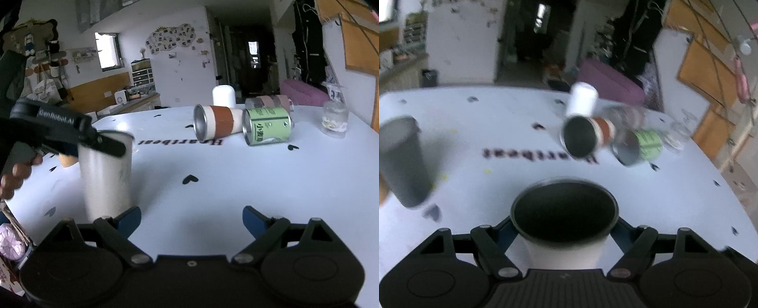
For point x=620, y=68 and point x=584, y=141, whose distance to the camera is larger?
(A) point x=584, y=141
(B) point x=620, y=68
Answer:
(B) point x=620, y=68
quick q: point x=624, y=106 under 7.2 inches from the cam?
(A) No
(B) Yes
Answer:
(A) No
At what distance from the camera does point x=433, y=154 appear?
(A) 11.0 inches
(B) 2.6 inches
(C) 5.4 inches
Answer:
(A) 11.0 inches
